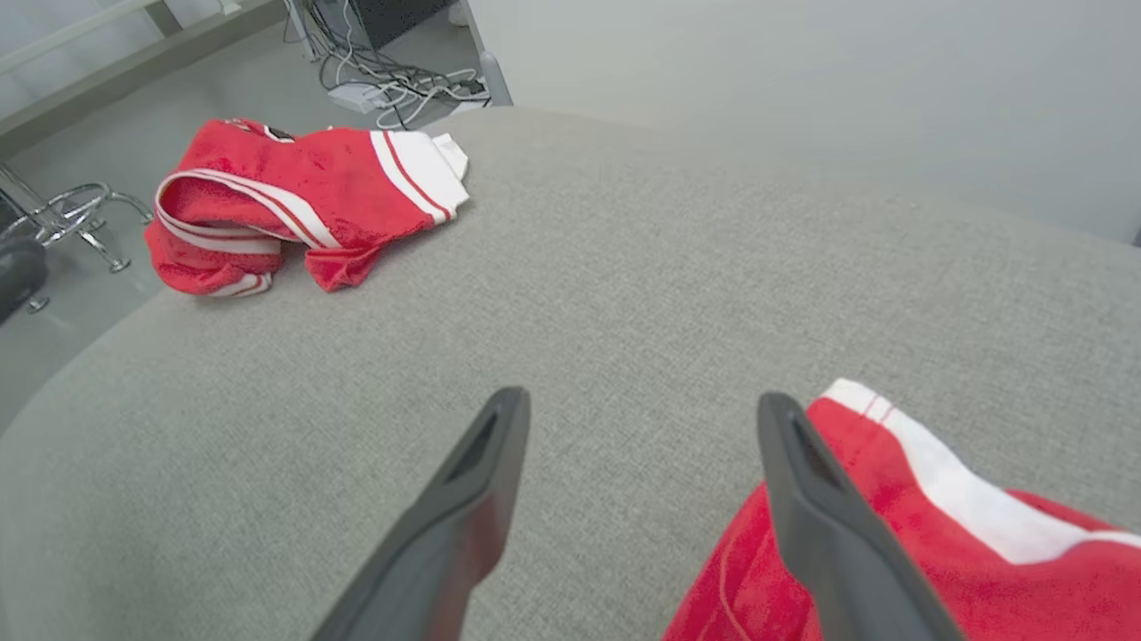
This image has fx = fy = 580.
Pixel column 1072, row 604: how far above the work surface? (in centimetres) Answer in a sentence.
Its height is 6 cm.

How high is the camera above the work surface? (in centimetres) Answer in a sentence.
The camera is at 19 cm.

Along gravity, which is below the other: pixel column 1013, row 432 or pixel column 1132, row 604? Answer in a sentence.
It's pixel column 1013, row 432.

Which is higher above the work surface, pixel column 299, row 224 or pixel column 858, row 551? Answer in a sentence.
It's pixel column 858, row 551.

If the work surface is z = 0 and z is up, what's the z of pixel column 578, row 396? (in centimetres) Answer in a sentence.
Its height is 0 cm.

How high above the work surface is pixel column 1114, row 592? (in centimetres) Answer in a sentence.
It's 6 cm up.

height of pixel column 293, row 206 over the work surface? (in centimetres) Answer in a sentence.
Its height is 4 cm.

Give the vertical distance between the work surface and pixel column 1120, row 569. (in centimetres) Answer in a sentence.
It's 6 cm up.

